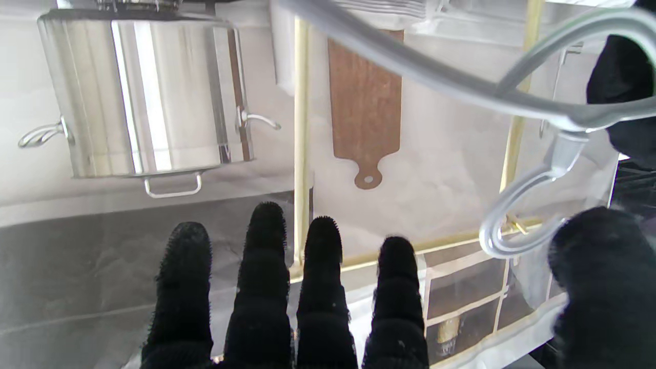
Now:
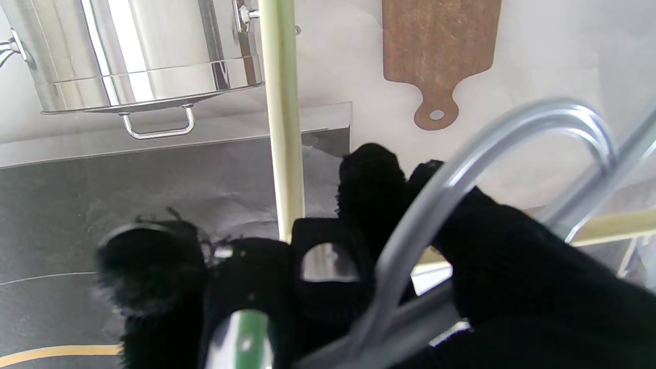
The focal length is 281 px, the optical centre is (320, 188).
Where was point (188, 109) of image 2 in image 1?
[198, 176]
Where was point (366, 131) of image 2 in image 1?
[324, 191]
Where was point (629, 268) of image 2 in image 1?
[509, 283]
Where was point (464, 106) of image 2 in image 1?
[385, 173]
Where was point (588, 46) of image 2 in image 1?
[453, 138]
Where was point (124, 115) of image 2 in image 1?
[145, 179]
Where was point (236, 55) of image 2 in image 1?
[237, 141]
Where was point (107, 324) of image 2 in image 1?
[95, 367]
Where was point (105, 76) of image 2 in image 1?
[135, 152]
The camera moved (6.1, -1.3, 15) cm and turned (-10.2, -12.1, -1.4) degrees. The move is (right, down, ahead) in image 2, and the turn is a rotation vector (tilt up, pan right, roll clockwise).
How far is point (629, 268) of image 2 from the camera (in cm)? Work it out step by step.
Match in image 1: (509, 283)
Lens distortion: too large to triangulate
Estimated depth: about 60.0 cm
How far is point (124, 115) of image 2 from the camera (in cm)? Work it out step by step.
Match in image 1: (145, 179)
Lens distortion: small
With the camera's turn undone = (145, 179) rotated by (10.2, 12.1, 1.4) degrees = (217, 128)
Parallax in x = 217 - 124 = 93 px
Pixels from centre = 217 - 320 = -103 px
Depth = (focal length * move right - pixels from centre * move ahead) / parallax = (281 * 6.1 - (-103) * 15) / 93 = (1714.1 - (-1545)) / 93 = 3259.1 / 93 = 35.0 cm
